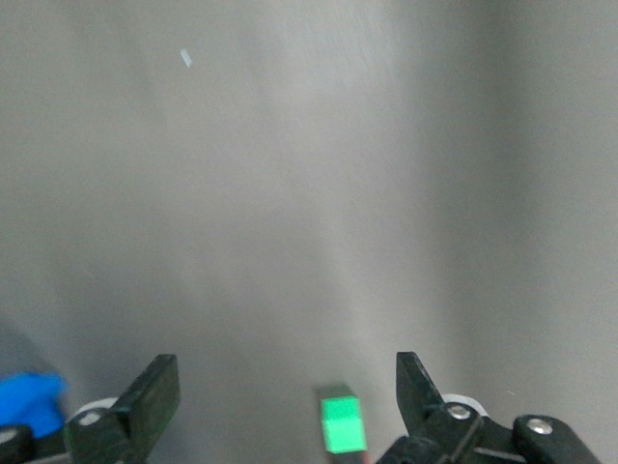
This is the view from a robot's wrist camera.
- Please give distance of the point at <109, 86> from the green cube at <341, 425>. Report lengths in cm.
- 38.7 centimeters
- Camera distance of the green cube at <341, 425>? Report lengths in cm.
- 37.0 centimeters
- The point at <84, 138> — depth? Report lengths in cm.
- 34.4 centimeters
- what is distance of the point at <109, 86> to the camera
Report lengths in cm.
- 33.4 centimeters
